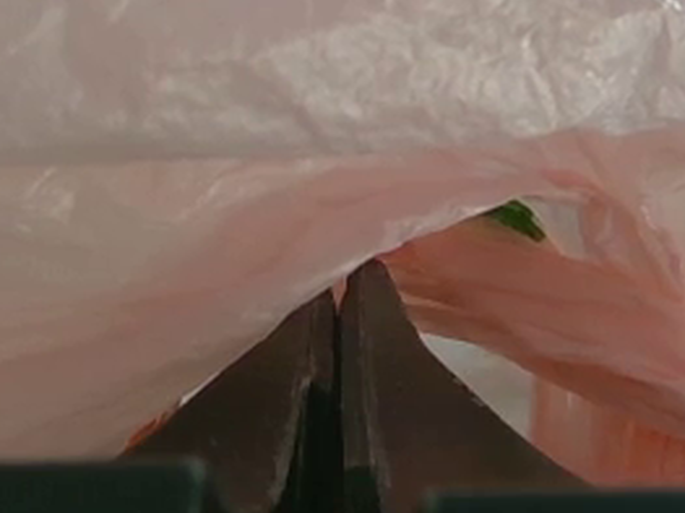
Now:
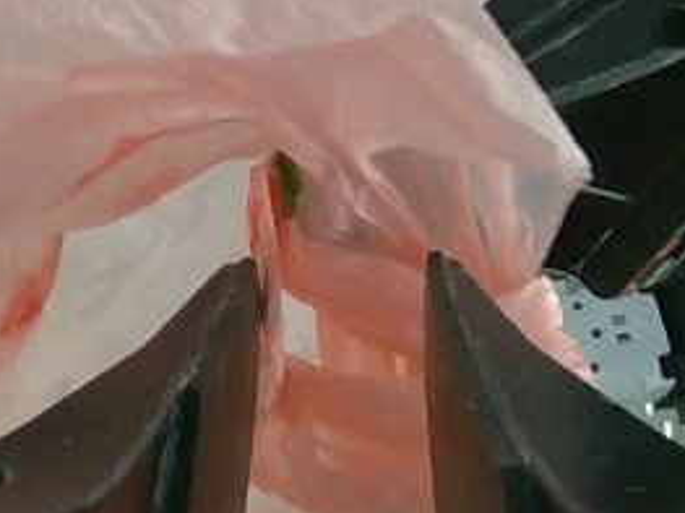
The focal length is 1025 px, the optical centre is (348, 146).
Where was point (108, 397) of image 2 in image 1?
on the gripper
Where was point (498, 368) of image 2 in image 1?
on the gripper
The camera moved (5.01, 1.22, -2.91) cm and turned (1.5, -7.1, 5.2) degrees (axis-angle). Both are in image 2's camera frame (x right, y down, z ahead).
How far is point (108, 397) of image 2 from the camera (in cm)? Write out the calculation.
Same point in image 1: it moves with the camera, so can't triangulate
Depth by eye ≈ 9.3 cm
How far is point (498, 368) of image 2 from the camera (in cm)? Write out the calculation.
Same point in image 1: it moves with the camera, so can't triangulate
Depth by eye ≈ 10.1 cm
